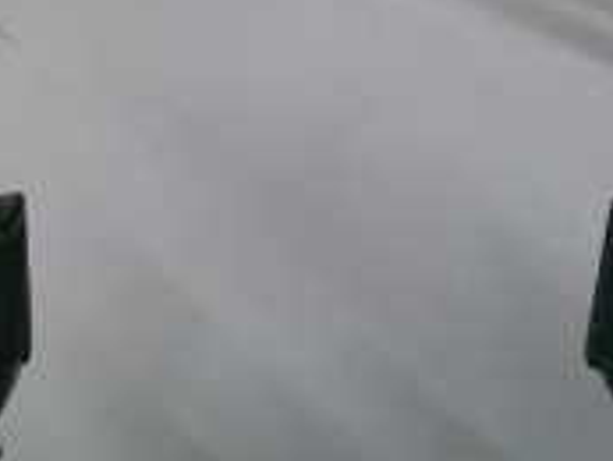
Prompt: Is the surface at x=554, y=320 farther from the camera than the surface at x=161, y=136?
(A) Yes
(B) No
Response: B

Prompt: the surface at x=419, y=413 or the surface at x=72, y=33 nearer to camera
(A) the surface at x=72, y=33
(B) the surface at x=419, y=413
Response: B

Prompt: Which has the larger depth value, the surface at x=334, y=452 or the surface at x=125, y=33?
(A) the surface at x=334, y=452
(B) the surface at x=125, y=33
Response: B

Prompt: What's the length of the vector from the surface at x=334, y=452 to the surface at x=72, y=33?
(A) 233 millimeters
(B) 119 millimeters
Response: B

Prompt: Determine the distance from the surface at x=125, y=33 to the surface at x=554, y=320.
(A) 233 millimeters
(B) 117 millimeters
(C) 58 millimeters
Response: B

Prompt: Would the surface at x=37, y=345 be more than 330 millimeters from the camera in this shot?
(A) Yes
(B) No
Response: B

